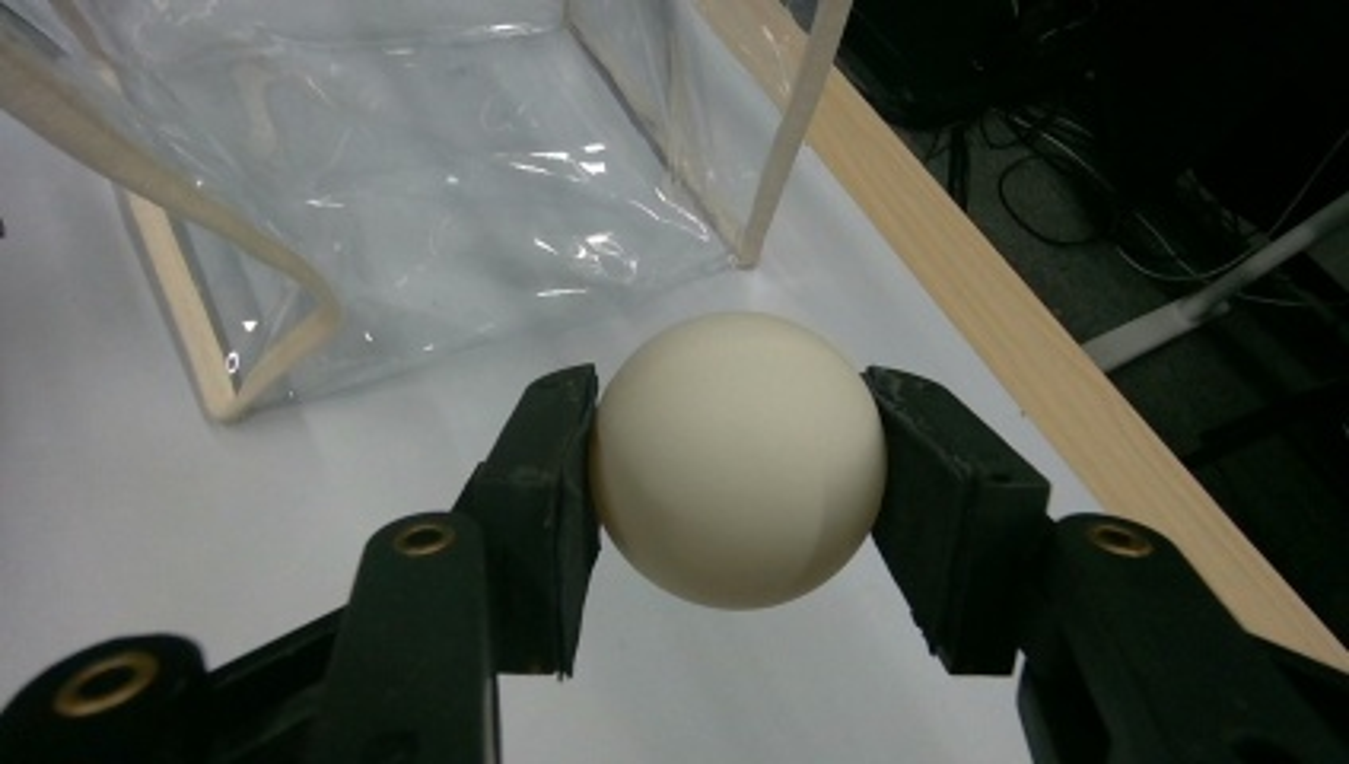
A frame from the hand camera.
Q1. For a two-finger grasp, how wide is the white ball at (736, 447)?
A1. 37 millimetres

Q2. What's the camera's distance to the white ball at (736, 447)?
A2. 82 millimetres

